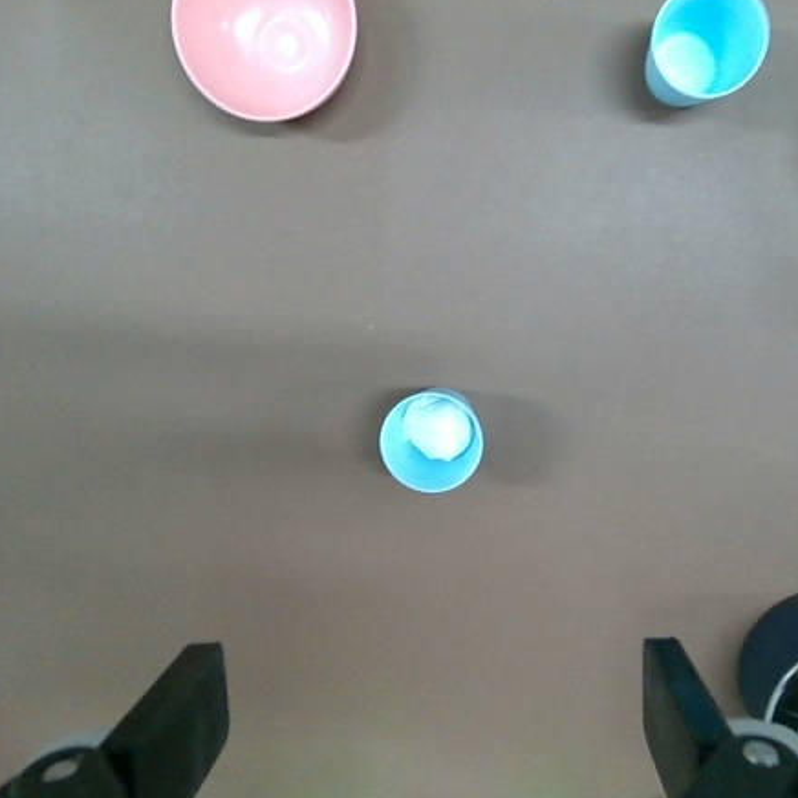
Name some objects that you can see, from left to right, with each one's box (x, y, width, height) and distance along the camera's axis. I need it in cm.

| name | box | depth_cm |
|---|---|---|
| blue plastic cup | [379, 388, 104, 104] | 59.7 |
| white ball | [401, 397, 71, 64] | 59.6 |

